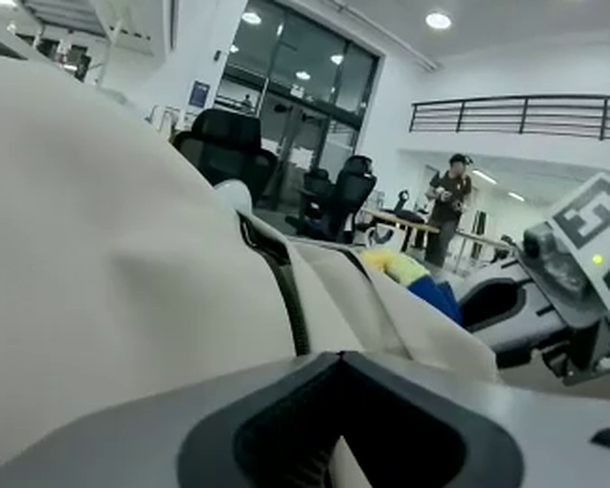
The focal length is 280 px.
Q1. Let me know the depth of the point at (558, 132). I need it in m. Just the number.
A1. 3.492

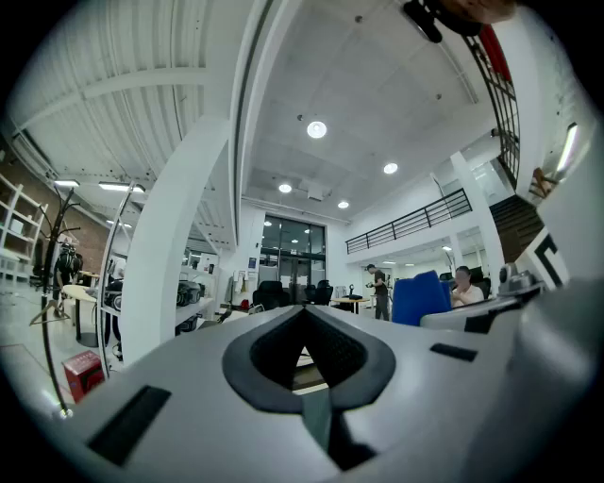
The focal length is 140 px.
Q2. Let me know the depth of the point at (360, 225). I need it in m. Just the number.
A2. 7.330

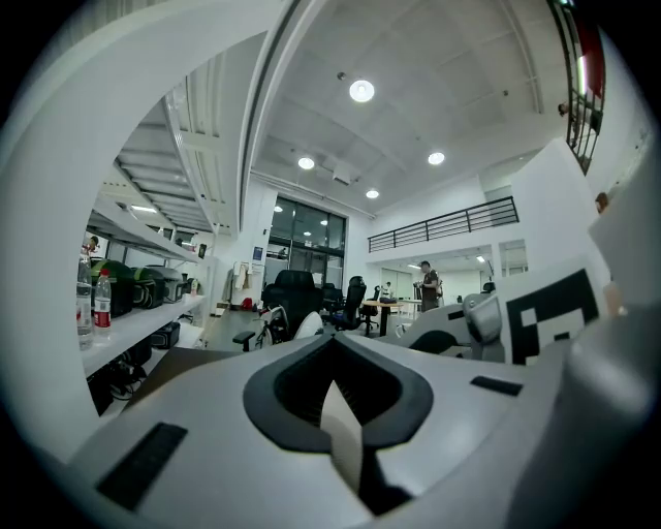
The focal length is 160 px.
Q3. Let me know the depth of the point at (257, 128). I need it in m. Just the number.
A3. 1.410

